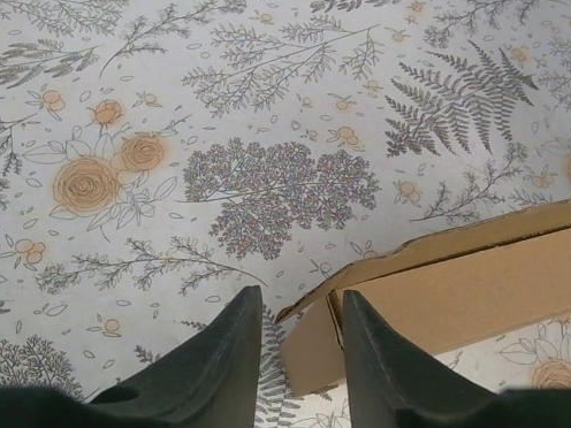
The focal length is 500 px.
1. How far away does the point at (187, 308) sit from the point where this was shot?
11.6 inches
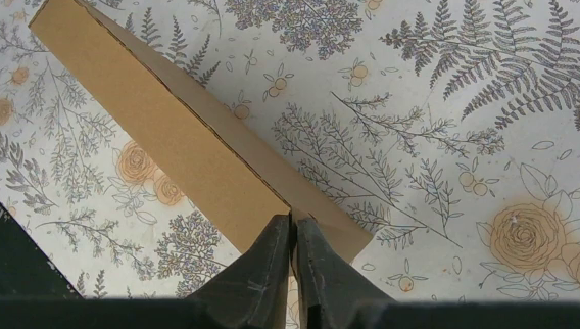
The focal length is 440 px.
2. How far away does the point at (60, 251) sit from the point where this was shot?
14.6 inches
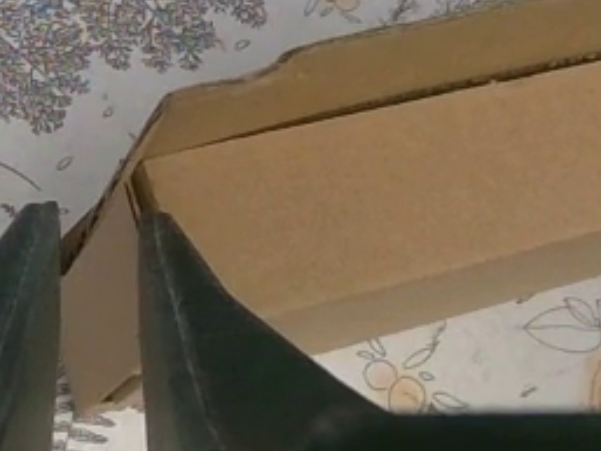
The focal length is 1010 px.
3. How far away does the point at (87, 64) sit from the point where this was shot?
12.0 inches
